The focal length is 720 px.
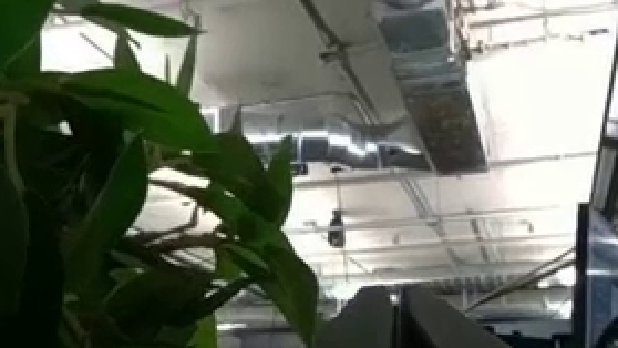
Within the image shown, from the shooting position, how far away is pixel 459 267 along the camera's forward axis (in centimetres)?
523.1

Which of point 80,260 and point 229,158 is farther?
point 229,158

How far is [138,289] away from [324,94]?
3833mm

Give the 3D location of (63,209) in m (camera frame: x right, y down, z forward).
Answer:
(-0.056, 0.008, 0.166)

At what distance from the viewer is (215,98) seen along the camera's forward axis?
411.7cm

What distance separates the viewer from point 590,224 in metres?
1.244

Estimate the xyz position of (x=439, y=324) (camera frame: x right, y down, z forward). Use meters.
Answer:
(0.016, 0.019, 0.089)

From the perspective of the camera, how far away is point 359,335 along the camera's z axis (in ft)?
0.280

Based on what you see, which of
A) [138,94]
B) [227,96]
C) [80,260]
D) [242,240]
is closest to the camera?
[80,260]

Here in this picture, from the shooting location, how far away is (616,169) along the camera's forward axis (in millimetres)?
3081

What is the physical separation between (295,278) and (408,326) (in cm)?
12.8

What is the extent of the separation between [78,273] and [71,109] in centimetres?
5.0

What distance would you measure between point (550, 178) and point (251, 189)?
439.4cm

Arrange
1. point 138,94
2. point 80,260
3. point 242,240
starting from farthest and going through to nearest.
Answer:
point 242,240
point 138,94
point 80,260

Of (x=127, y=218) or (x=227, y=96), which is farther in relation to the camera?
(x=227, y=96)

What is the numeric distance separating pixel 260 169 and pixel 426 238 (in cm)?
492.7

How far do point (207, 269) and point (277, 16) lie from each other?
3.291 metres

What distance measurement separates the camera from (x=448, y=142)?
3.621 metres

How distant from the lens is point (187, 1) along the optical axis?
332.7cm

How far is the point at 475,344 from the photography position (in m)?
0.082

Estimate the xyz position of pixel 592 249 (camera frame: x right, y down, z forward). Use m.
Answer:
(0.501, 0.133, 1.248)

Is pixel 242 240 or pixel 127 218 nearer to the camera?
pixel 127 218

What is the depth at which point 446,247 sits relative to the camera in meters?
5.083
